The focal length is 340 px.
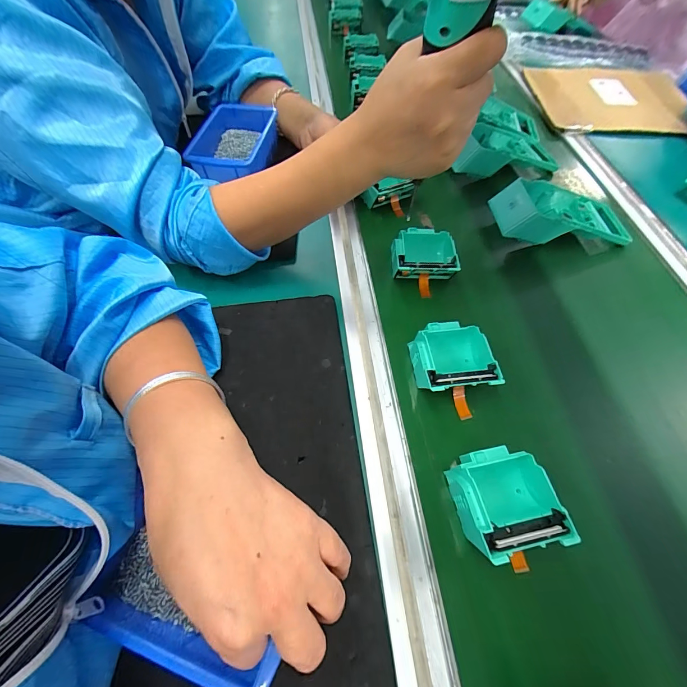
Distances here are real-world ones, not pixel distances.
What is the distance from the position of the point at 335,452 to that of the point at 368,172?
254 millimetres

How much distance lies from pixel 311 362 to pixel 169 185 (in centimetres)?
23.8

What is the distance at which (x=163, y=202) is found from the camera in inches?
13.85

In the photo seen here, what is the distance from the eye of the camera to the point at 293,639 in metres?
0.186

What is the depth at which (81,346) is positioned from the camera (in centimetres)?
23.6

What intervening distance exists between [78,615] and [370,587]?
0.185 m

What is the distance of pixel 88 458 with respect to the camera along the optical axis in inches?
8.25

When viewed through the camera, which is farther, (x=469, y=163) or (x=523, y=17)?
(x=523, y=17)

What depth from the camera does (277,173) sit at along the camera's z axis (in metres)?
0.332

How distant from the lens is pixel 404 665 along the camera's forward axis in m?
0.239

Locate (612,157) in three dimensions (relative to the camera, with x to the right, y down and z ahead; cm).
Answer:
(51.7, -35.8, 64.9)

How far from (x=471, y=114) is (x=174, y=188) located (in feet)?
0.964

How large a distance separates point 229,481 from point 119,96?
0.376m

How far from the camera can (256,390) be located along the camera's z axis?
335 millimetres

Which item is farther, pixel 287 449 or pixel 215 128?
pixel 215 128

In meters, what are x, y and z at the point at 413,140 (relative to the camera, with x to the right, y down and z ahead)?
(0.056, -0.161, 0.268)

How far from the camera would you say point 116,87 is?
32.6 cm

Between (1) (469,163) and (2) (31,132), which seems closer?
(2) (31,132)

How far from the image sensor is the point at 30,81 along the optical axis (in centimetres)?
29.0

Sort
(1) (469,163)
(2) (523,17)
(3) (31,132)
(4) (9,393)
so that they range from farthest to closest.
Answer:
1. (2) (523,17)
2. (1) (469,163)
3. (3) (31,132)
4. (4) (9,393)

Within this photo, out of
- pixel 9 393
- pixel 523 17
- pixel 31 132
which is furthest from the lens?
pixel 523 17

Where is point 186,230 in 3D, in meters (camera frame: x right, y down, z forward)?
(-0.164, -0.117, 0.350)

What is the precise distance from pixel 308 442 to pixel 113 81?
39.3cm
